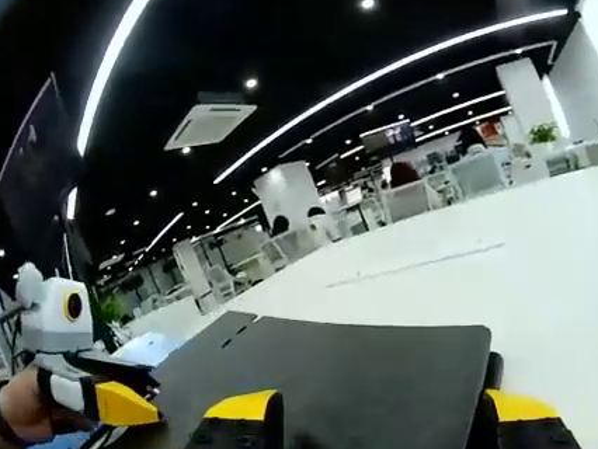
[request] What depth would a depth sensor at the camera report for the black folder located at (334, 407)?
A: 0.21 meters
B: 0.11 meters
[reply] B
[request] Depth comparison between the spot at (513, 180) and the spot at (414, 114): which is farther?
A: the spot at (513, 180)
B: the spot at (414, 114)
[reply] B
[request] If I drew a straight line from the black folder located at (334, 407) to the spot at (552, 125), how long would it be?
A: 1.78 meters
B: 8.54 meters
C: 0.81 meters
D: 3.89 meters
[reply] D
[request] Less than 4.3 meters between the lens and the spot at (552, 125)?
A: No
B: Yes
[reply] B
[request] in the picture how much farther away the spot at (244, 156) is than the spot at (288, 83)
A: 2.72 meters
B: 1.37 meters
C: 0.69 meters
D: 0.35 meters
[reply] B
[request] The spot at (232, 61): more than 5 meters from the lens or not?
A: Yes
B: No
[reply] B
[request] Depth estimate for the spot at (528, 96), please.
A: 4.13 meters
B: 2.39 meters
[reply] A
